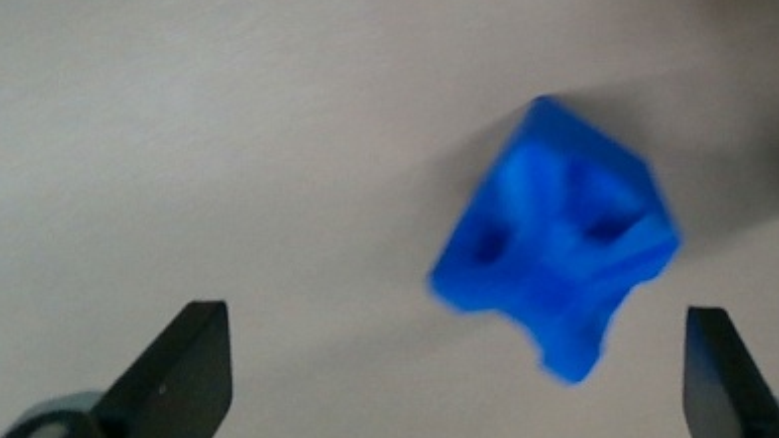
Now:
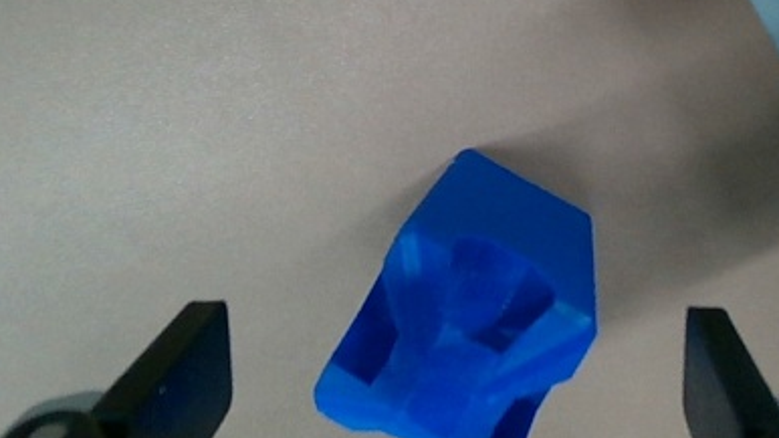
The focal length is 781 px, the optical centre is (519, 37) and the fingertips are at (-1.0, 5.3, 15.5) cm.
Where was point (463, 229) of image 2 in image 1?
[564, 149]
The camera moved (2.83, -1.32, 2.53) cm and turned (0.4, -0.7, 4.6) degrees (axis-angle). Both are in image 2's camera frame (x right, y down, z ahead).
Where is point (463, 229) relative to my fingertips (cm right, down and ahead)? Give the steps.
Same point in image 1: (564, 149)
Lens distortion: small
With the camera's turn undone = (564, 149) rotated by (-0.4, 0.7, -4.6) degrees = (583, 150)
Parallax in x = 583 - 463 = 120 px
Pixels from centre = 583 - 519 = 64 px
Depth = (focal length * move right - pixels from centre * move ahead) / parallax = (781 * 2.83 - 64 * 2.53) / 120 = (2210.23 - 161.92) / 120 = 2048.31 / 120 = 17.1 cm
Right of the camera = (x - centre x) * depth / focal length = (463 - 519) * 17.1 / 781 = -1.2 cm
Down from the camera = (y - centre y) * depth / focal length = (229 - 37) * 17.1 / 781 = 4.2 cm
Offset = (right, down, depth) - fingertips = (-1.2, 4.2, 17.1) - (-1.0, 5.3, 15.5) = (-0.2, -1.1, 1.6) cm
Between the fingers? no
